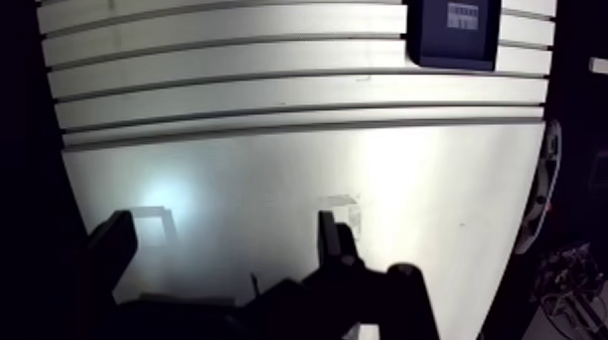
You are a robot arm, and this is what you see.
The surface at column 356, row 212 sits 60 centimetres from the camera.
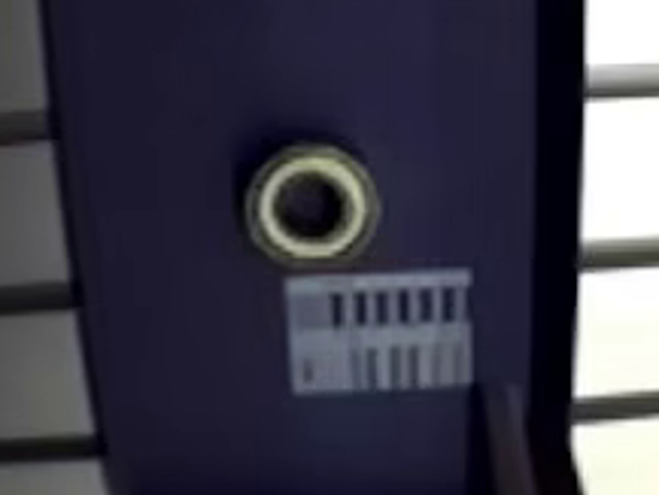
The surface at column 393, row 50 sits 29 centimetres from the camera.
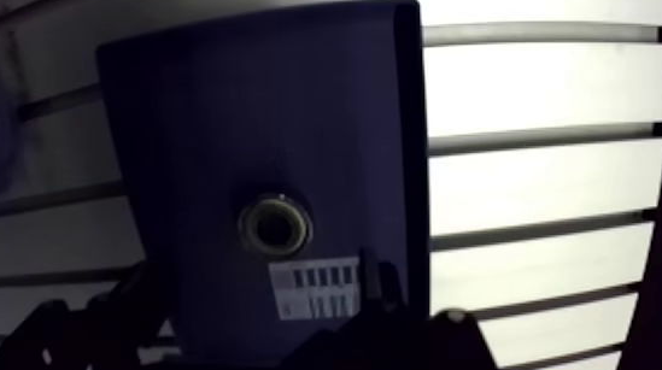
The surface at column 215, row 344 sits 24 centimetres from the camera.
